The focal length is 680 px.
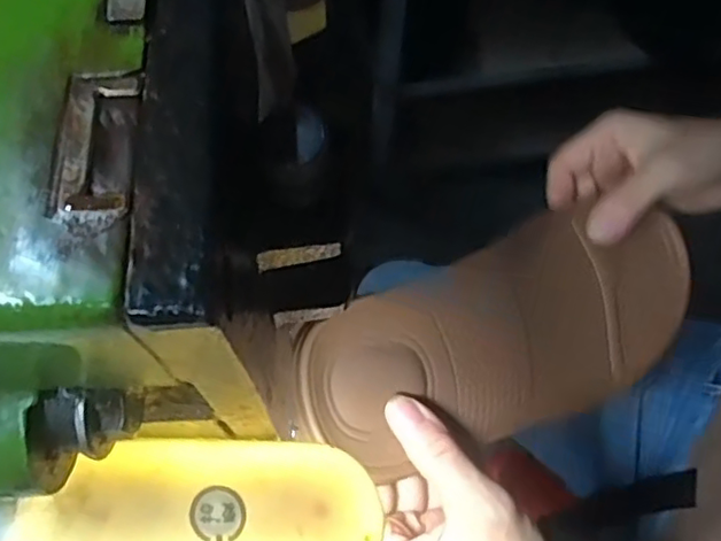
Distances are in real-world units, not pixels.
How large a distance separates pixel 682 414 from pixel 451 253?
38.41 inches

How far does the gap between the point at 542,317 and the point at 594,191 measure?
11.6 cm

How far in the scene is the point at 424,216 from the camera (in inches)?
55.48

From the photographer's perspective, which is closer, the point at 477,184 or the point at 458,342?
the point at 458,342

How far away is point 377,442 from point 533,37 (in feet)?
2.690

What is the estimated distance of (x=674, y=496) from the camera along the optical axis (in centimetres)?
46.2

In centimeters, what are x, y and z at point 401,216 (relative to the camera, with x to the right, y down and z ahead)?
(8.2, -11.1, 139.8)

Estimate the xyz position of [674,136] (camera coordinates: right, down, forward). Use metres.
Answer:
(0.183, -0.079, 0.405)

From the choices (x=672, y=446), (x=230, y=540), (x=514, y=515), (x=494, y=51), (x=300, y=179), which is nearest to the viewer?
(x=230, y=540)

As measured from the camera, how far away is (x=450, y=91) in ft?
3.276

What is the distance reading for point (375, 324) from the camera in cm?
30.9

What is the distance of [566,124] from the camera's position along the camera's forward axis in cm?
115.6

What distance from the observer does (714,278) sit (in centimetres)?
103.8

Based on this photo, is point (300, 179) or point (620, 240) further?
point (300, 179)

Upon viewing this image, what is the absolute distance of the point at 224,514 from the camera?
0.144m

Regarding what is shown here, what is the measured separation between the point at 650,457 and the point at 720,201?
205 mm

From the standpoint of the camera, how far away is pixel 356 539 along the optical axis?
15.4 cm

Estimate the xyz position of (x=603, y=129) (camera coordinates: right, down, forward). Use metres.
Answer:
(0.149, -0.087, 0.424)

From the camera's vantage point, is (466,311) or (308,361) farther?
(466,311)

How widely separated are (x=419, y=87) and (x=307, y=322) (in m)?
0.751

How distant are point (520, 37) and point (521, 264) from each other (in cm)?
67.9

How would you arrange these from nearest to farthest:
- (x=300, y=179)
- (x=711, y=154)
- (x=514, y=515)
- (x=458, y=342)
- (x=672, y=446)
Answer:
1. (x=514, y=515)
2. (x=458, y=342)
3. (x=711, y=154)
4. (x=672, y=446)
5. (x=300, y=179)

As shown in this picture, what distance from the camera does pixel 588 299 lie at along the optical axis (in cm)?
39.6
